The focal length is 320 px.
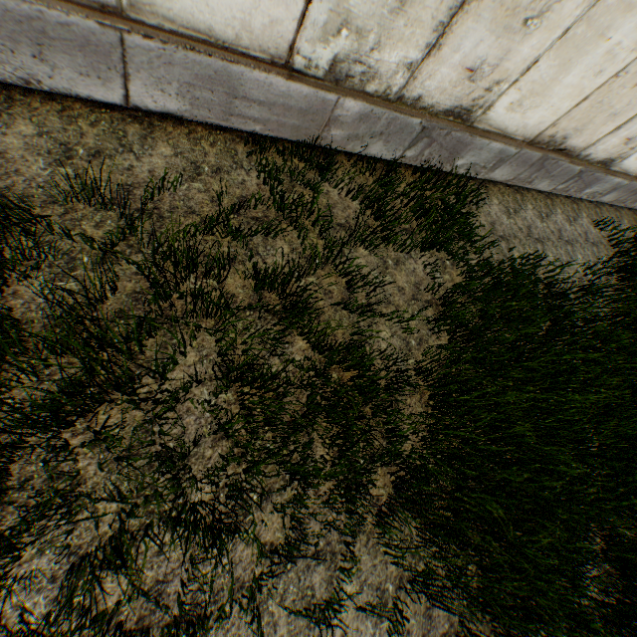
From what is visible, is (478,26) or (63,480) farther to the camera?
(478,26)

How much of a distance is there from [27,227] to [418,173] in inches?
177

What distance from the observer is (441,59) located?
3016mm

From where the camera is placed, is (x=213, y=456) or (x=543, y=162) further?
(x=543, y=162)

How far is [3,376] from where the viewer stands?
203 centimetres

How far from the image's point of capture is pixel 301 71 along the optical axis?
2.85 meters

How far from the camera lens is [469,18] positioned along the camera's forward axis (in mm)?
2715

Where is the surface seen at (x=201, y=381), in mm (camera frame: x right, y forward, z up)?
(-894, 2436, -483)

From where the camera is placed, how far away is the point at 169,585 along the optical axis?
2.07 meters

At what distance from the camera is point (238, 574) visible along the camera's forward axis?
224 centimetres

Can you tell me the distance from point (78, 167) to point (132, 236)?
0.71m

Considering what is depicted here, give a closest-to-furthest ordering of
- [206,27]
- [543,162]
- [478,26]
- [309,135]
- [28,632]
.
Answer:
[28,632] < [206,27] < [478,26] < [309,135] < [543,162]

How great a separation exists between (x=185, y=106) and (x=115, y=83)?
537 mm

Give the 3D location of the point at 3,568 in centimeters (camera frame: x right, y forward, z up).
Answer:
(-177, 179, -140)

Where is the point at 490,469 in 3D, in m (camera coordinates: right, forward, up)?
(1.79, 3.32, -1.57)

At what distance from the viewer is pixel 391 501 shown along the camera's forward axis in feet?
9.53

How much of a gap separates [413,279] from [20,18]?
3.92 meters

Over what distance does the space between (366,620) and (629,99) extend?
650 centimetres

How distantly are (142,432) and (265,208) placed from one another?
2314 mm

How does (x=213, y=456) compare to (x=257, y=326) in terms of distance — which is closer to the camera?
(x=213, y=456)

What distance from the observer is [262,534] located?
2.38 meters

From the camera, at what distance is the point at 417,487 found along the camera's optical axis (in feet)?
8.90

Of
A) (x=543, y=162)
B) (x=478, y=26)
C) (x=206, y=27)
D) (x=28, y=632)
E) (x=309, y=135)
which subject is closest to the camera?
(x=28, y=632)
